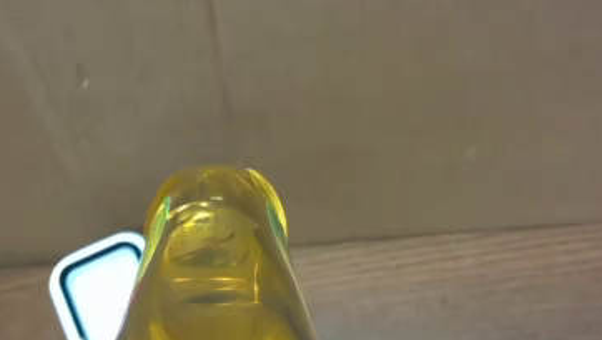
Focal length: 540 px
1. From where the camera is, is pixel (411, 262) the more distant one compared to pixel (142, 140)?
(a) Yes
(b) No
a
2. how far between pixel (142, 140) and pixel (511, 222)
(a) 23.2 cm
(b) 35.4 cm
b
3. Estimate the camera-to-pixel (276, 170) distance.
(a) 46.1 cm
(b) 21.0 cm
a
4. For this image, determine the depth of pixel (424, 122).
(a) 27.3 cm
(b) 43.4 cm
b
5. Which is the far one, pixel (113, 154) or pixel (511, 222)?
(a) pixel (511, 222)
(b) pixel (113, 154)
a
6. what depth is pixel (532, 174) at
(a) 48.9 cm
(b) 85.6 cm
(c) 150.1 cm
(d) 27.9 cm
a
